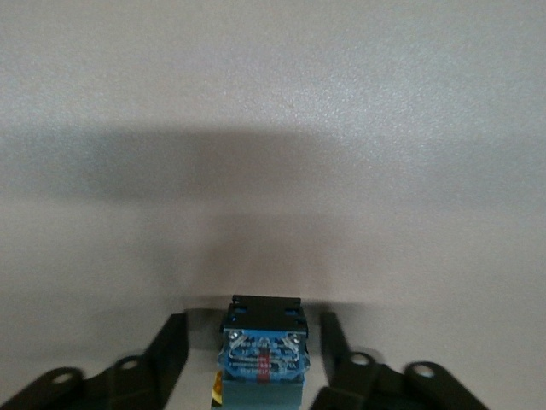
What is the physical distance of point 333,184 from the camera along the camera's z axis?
13.9cm

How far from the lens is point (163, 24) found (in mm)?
127

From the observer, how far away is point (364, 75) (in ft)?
0.426

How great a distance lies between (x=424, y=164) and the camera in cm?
13.7

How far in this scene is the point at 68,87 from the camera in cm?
13.3

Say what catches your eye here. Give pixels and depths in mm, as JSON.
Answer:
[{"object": "button", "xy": [263, 352], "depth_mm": 129}]

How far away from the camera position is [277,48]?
0.421 ft

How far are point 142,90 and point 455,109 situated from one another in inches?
4.97

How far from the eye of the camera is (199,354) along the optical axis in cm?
15.8

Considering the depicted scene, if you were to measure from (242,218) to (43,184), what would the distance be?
0.087m

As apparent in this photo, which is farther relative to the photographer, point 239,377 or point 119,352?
point 119,352

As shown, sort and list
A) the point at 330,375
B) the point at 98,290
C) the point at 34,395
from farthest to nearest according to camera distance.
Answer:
the point at 98,290
the point at 330,375
the point at 34,395

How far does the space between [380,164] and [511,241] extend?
6.8 centimetres

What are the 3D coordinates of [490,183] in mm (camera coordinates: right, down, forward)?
(91, -10, 138)

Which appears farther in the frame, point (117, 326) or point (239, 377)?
point (117, 326)

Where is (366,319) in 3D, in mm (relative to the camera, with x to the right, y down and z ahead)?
(42, 52, 152)

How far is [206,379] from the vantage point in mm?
160

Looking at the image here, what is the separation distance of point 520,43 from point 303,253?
0.390 ft
